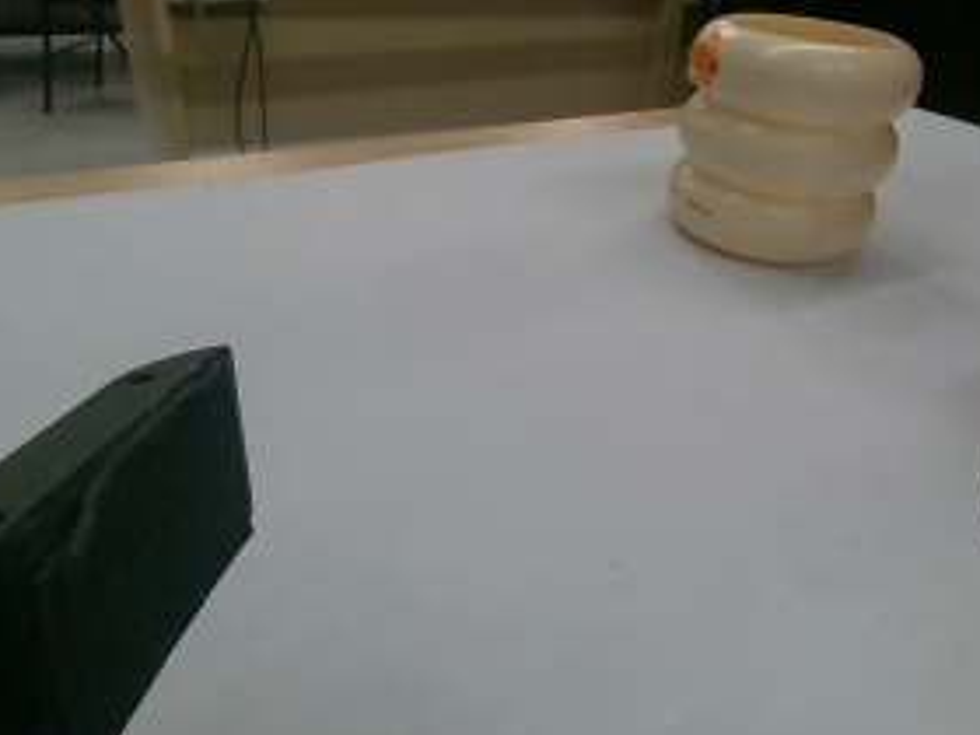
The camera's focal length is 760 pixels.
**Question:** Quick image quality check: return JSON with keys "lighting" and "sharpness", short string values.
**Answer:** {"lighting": "dim", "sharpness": "soft"}

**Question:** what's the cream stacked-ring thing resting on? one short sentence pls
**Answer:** It's resting on the white tabletop.

**Question:** To pick up the container @ (792, 138), how wide is it across? Give it in cm.
**Answer:** 9.5

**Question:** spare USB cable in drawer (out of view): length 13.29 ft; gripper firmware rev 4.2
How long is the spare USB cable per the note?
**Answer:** 13.29 ft

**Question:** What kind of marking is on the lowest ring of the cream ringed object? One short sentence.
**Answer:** It has a small line of dark, unreadable print on its left side.

